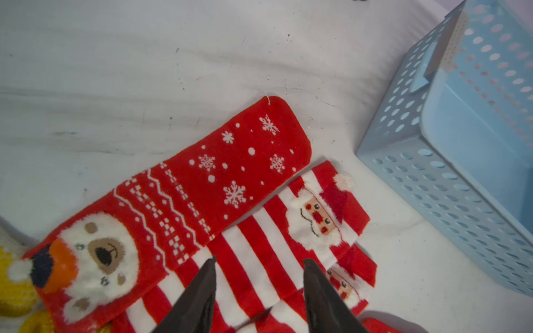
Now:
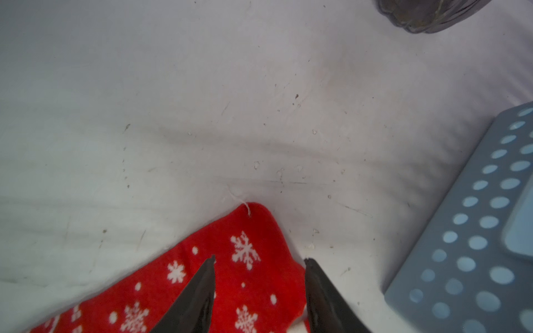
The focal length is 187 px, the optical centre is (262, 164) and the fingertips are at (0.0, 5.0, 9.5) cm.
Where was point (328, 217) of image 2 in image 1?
[317, 110]
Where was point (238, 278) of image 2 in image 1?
[268, 139]
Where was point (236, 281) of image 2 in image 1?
[267, 140]
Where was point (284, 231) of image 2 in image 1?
[294, 113]
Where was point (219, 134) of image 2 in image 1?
[241, 57]
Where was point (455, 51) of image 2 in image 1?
[380, 13]
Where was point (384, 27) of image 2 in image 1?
out of view
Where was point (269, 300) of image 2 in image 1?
[289, 151]
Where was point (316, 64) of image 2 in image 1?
[298, 16]
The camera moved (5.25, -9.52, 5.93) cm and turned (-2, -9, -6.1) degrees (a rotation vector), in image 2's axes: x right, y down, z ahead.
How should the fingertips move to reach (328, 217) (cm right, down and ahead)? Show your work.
In image 1: (317, 110)
Lens distortion: small, but non-square pixels can throw off triangulation
Depth ≈ 14.3 cm
Right of the camera ≈ 5.0 cm
Down from the camera ≈ 3.8 cm
Offset = (right, down, depth) − fingertips = (5.0, 3.8, 14.3) − (0.0, 5.0, 9.5) = (5.0, -1.2, 4.8) cm
Would closing now pinch that exact spot? no
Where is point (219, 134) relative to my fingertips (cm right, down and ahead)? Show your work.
In image 1: (241, 57)
Lens distortion: small, but non-square pixels can throw off triangulation
Depth ≈ 13.9 cm
Right of the camera = (x − centre x) × depth / focal length = (219 − 262) × 13.9 / 187 = -3.2 cm
Down from the camera = (y − centre y) × depth / focal length = (134 − 164) × 13.9 / 187 = -2.2 cm
Offset = (right, down, depth) − fingertips = (-3.2, -2.2, 13.9) − (0.0, 5.0, 9.5) = (-3.2, -7.2, 4.4) cm
Would closing now pinch that exact spot? no
